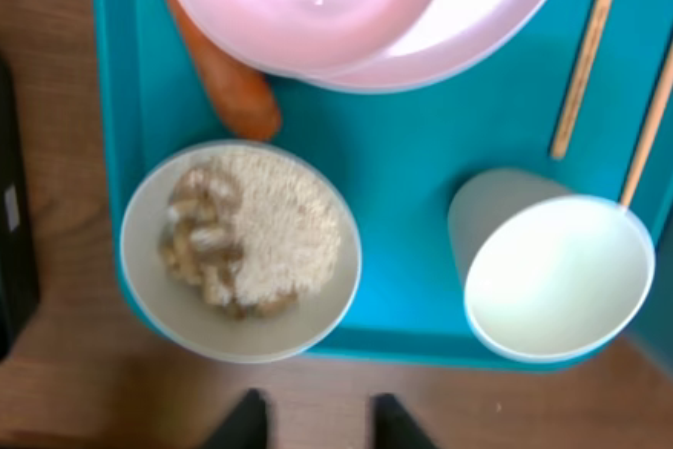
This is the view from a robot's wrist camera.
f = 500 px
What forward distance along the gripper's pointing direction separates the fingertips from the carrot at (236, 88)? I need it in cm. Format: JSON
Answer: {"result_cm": 16.8}
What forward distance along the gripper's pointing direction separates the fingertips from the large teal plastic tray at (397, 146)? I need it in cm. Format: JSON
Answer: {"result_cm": 19.3}
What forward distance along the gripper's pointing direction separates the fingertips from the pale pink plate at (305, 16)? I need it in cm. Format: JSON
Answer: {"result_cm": 19.0}
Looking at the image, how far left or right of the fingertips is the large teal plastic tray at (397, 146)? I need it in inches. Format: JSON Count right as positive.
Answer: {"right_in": 1.6}
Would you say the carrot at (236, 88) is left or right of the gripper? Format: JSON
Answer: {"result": "left"}
